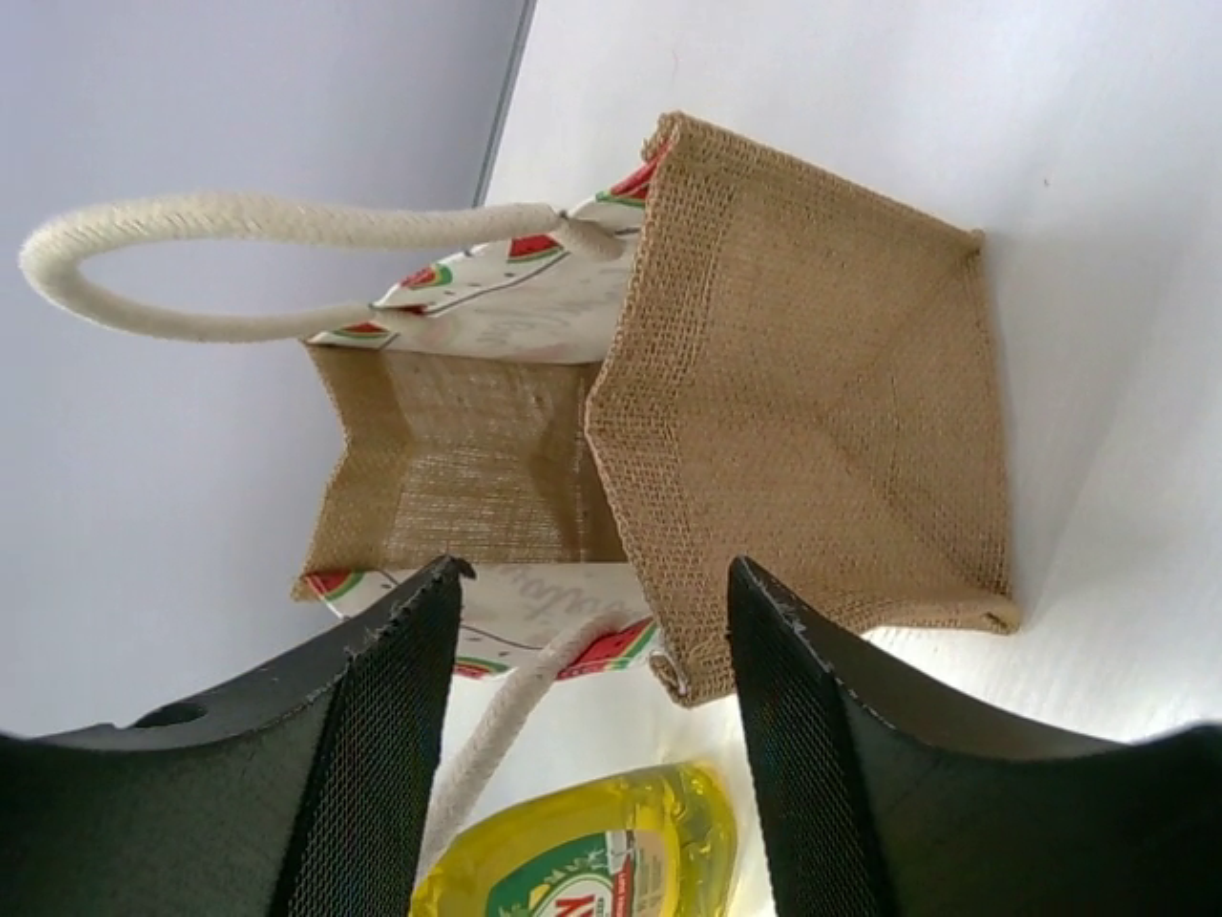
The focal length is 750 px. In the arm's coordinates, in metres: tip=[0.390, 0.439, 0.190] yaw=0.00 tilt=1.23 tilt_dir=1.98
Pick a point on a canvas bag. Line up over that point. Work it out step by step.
Canvas bag: pixel (791, 405)
Going straight down, the gripper lands at: (650, 568)
Offset right in the image ~ -0.003 m
Offset up in the image ~ 0.047 m
Image right, in the arm's axes = (cos(yaw), sin(yaw)) = (cos(0.00), sin(0.00)) = (1.000, 0.000)
Image up, in the arm's axes = (-sin(yaw), cos(yaw)) = (0.000, 1.000)
Move = offset right * image right + offset up * image up = -0.003 * (1.000, 0.000) + 0.047 * (0.000, 1.000) = (-0.003, 0.047) m
New position = tip + move = (0.390, 0.439) + (-0.003, 0.047) = (0.387, 0.486) m
Distance to move = sqrt((-0.003)**2 + 0.047**2) = 0.047 m
Already lined up (within 0.02 m)? 0.047 >= 0.02, so no
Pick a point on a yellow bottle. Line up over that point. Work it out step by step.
Yellow bottle: pixel (631, 845)
Going straight down, the gripper lands at: (650, 568)
Offset right in the image ~ -0.112 m
Offset up in the image ~ -0.103 m
Image right, in the arm's axes = (cos(yaw), sin(yaw)) = (cos(0.00), sin(0.00)) = (1.000, 0.000)
Image up, in the arm's axes = (-sin(yaw), cos(yaw)) = (0.000, 1.000)
Move = offset right * image right + offset up * image up = -0.112 * (1.000, 0.000) + (-0.103) * (0.000, 1.000) = (-0.112, -0.103) m
New position = tip + move = (0.390, 0.439) + (-0.112, -0.103) = (0.278, 0.336) m
Distance to move = sqrt((-0.112)**2 + (-0.103)**2) = 0.152 m
Already lined up (within 0.02 m)? 0.152 >= 0.02, so no
